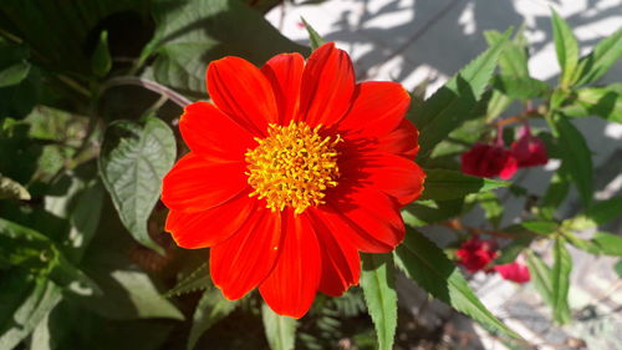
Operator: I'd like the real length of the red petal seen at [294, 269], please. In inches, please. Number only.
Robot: 1
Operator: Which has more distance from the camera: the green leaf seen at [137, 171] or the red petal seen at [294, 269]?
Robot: green leaf
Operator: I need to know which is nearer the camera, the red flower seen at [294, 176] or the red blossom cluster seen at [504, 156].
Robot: red flower
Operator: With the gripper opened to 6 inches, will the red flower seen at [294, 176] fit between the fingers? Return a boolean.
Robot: true
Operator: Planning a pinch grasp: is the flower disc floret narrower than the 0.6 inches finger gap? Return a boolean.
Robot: false
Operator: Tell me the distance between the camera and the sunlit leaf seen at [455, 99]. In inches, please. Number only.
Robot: 8
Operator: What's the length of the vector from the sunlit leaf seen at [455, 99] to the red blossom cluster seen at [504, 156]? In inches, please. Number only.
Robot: 3
